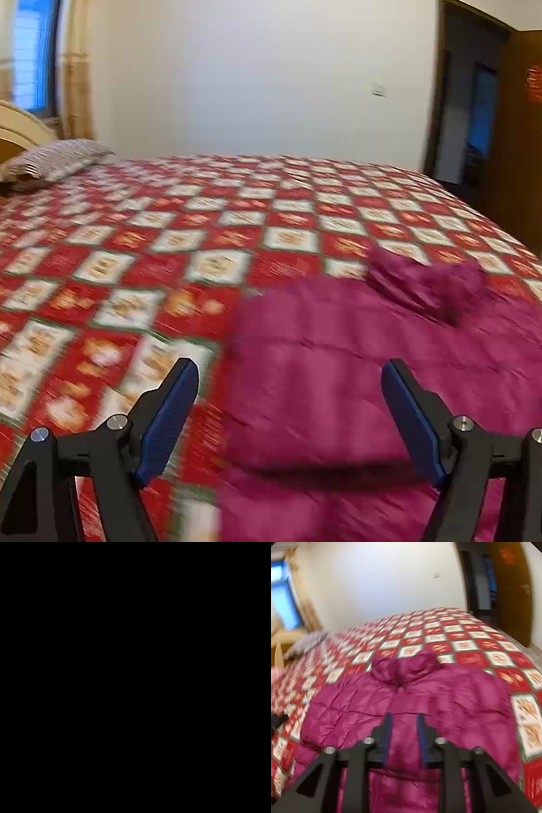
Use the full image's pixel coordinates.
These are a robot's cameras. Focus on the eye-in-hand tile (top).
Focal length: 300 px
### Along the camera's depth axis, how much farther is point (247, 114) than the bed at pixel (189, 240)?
1.32 meters

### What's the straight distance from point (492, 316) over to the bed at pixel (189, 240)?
0.46 meters

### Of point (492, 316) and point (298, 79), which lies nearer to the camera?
Point (492, 316)

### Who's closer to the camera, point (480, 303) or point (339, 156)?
Point (480, 303)

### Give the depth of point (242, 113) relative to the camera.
1.80 meters

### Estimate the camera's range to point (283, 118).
1.84 meters

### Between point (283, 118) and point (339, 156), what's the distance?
0.48 meters

